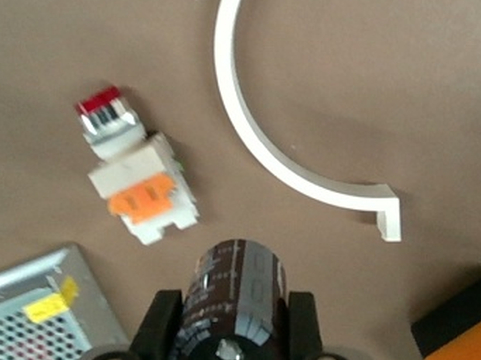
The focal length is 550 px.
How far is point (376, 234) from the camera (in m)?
0.311
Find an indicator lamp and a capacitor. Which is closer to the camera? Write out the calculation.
Indicator lamp: at (137, 179), depth ≈ 27.0 cm
Capacitor: at (235, 280), depth ≈ 15.1 cm
Depths: 15.1 < 27.0
Closer: capacitor
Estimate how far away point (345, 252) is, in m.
0.314
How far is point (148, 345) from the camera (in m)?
0.129
